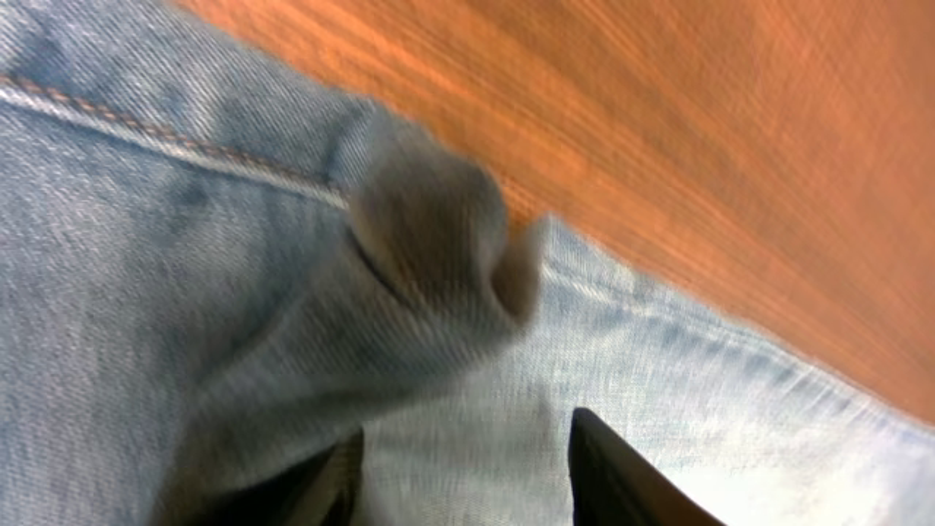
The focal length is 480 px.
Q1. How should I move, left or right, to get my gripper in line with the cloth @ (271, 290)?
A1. left

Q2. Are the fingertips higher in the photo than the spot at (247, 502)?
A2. yes

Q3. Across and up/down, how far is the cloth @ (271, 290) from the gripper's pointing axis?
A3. 0.037 meters to the left, 0.028 meters up

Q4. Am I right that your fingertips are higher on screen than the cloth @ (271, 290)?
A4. no

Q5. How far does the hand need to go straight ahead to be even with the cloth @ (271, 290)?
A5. 0.008 meters

